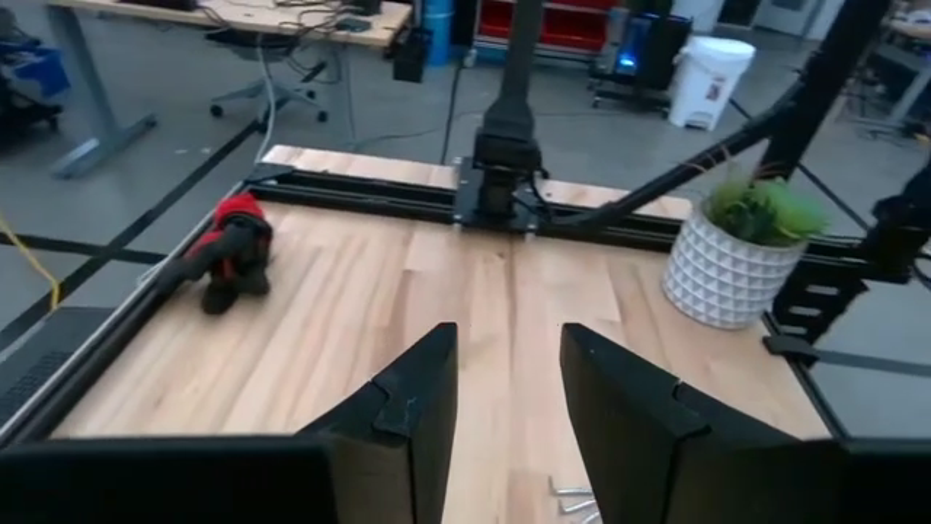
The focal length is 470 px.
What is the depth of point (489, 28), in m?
4.233
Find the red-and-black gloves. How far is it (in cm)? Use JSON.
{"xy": [230, 252], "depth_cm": 51.5}
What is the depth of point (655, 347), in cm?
54.9
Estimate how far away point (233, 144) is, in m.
2.624
